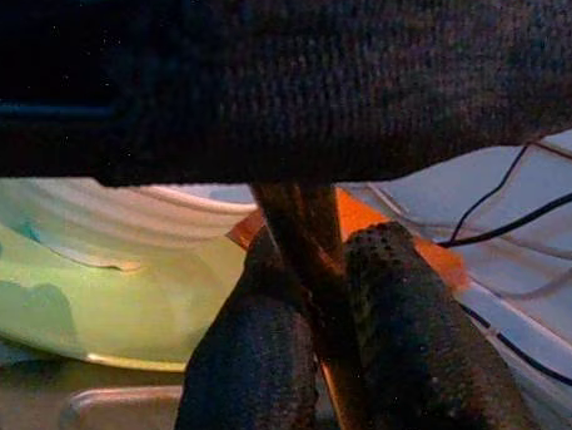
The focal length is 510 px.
(1) What's the depth of pixel <153, 211> in this frame? I need it in cm. Number only.
Solution: 22.6
(2) Is pixel <566, 331> farther from the camera than pixel <254, 16>, or is it the other way around?
Solution: pixel <566, 331>
(3) The thin metal shaft at <298, 220> — depth? I need it in cm. Number only.
Solution: 7.6
(4) 5 centimeters — is pixel <383, 263> closer than that to the camera? (yes/no)
Solution: no
(5) What's the straight distance from pixel <254, 16> over to the thin metal shaft at <298, 220>? I need it in cm. Number only.
Solution: 3.4
